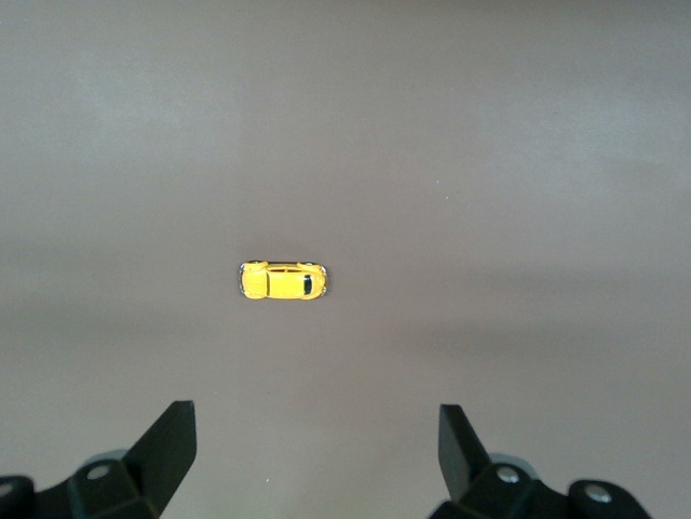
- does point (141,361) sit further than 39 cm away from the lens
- Yes.
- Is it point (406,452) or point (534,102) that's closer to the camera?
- Point (534,102).
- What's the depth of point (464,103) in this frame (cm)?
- Approx. 50 cm.
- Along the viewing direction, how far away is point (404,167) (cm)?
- Approx. 51 cm.
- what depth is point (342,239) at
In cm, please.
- Approx. 53 cm.
